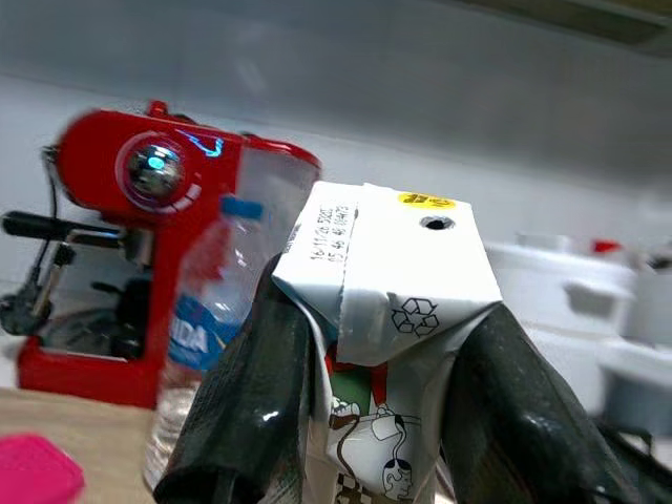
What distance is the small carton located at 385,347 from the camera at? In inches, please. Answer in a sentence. Measured from the camera, the small carton located at 385,347 is 2.7 inches away.
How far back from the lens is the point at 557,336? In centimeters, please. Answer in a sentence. The camera sees the point at 557,336 at a depth of 43.0 centimeters.
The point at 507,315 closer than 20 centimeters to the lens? Yes
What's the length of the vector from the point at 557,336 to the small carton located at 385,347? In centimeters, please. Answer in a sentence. The actual distance between the point at 557,336 and the small carton located at 385,347 is close to 42.8 centimeters.
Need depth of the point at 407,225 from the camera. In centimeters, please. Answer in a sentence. Along the camera's viewing axis, the point at 407,225 is 8.2 centimeters out.
